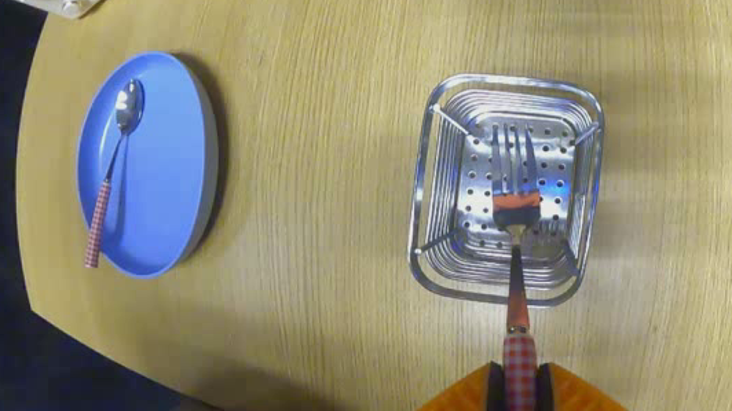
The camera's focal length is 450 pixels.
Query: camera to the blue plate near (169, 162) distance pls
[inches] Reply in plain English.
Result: 14.7 inches from the camera.
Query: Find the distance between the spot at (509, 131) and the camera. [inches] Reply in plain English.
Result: About 9.8 inches.
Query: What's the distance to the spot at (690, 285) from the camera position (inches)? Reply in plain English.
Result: It's about 9.3 inches away.
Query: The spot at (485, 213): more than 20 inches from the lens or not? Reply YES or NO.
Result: NO
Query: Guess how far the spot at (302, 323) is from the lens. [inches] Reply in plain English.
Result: The spot at (302, 323) sits about 13.5 inches away.
